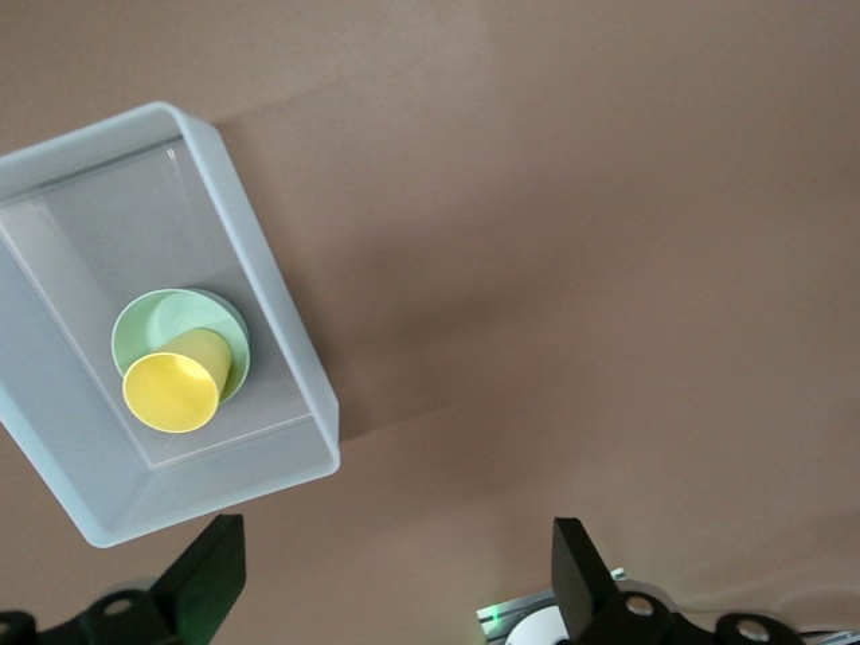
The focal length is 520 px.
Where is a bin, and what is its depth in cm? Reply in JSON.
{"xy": [268, 303], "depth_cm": 41.1}
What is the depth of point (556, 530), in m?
0.144
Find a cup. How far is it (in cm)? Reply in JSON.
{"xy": [175, 387], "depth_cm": 45.7}
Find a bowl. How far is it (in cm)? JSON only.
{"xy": [161, 319], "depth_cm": 50.7}
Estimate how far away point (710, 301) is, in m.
0.545
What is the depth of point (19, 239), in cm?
47.3
